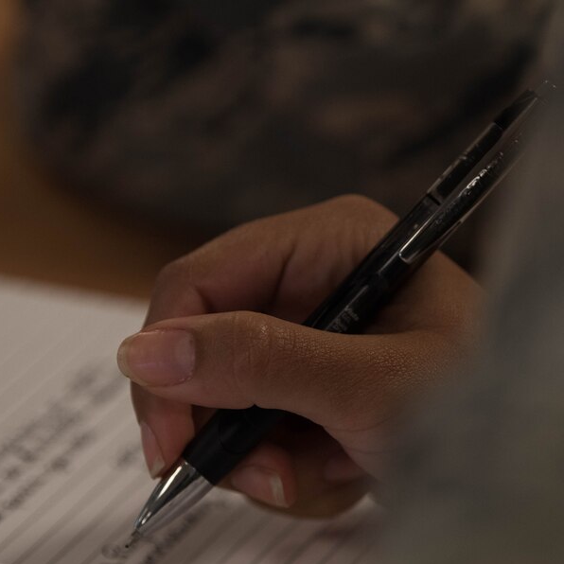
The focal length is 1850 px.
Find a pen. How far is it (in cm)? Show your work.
Position in the image: (352, 304)
Edges: (136, 536), (553, 88)
Span in the image = √((553 − 136)² + (536 − 88)²) = 612 px
True span ≈ 13.2 cm
Distance = focal length × true span / span in the image = 1850 × 13.2 / 612 = 39.9 cm
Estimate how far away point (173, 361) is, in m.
0.387
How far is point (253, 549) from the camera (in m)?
0.417
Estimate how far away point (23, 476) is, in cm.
44.8
